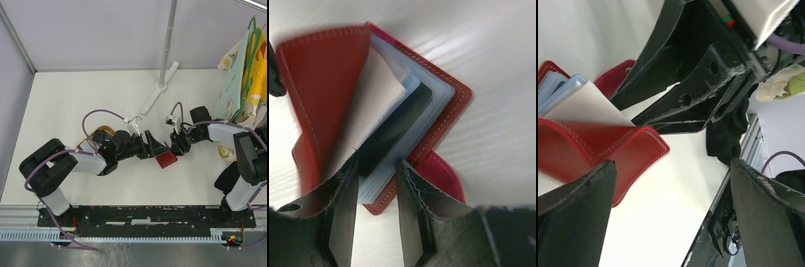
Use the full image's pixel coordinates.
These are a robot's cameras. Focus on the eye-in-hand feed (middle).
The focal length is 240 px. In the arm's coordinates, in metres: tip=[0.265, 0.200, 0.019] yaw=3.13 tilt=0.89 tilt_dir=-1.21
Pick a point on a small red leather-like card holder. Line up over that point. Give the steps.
Small red leather-like card holder: at (322, 72)
Where the gripper would land: (376, 161)
Error right in the picture ≈ -0.010 m
Error up in the picture ≈ 0.048 m
Picture right, in the arm's axes = (cos(yaw), sin(yaw)) = (cos(3.13), sin(3.13)) = (-1.000, 0.012)
Picture up, in the arm's axes = (-sin(yaw), cos(yaw)) = (-0.012, -1.000)
Move = error right × picture right + error up × picture up = -0.010 × (-1.000, 0.012) + 0.048 × (-0.012, -1.000) = (0.009, -0.048) m
New position = tip + move = (0.265, 0.200) + (0.009, -0.048) = (0.274, 0.152) m
Distance to move = √(0.009² + (-0.048)²) = 0.049 m
Lined up already (within 0.02 m)? 0.049 ≥ 0.02, so no
